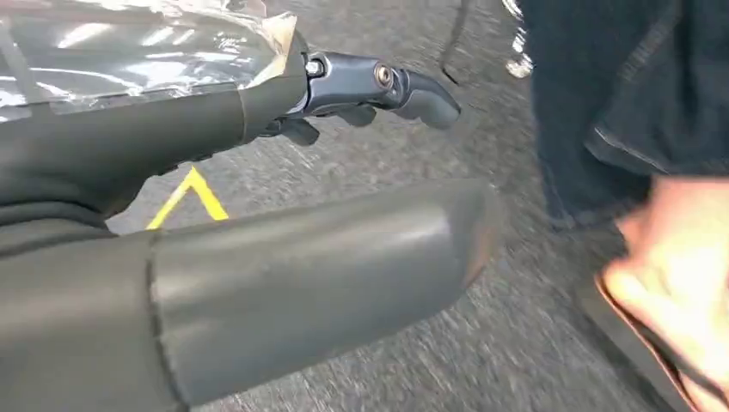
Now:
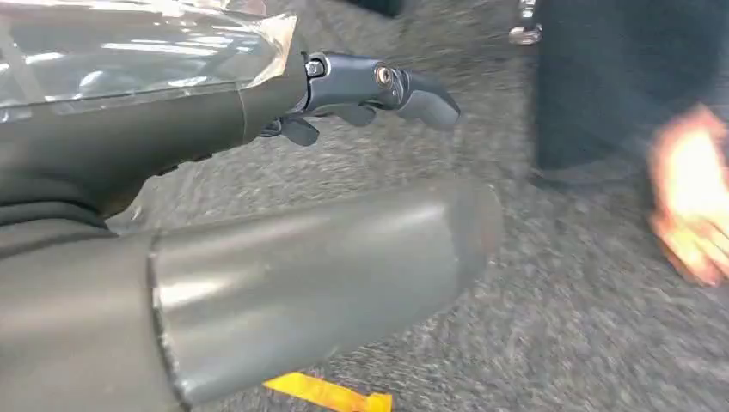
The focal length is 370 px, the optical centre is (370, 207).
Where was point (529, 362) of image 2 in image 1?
out of view
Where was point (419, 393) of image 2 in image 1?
out of view
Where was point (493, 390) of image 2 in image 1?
out of view
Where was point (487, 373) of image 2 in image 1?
out of view
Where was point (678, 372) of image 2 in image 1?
out of view
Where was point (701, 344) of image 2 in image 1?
out of view
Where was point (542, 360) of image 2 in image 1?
out of view
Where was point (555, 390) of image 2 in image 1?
out of view
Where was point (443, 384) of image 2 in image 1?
out of view
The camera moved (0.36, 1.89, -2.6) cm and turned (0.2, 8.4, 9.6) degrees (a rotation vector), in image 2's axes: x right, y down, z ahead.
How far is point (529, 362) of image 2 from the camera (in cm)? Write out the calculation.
Match in image 1: out of view, so can't triangulate
Estimated depth ~ 57.9 cm
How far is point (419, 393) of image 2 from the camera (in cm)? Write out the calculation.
Match in image 1: out of view, so can't triangulate
Estimated depth ~ 62.9 cm
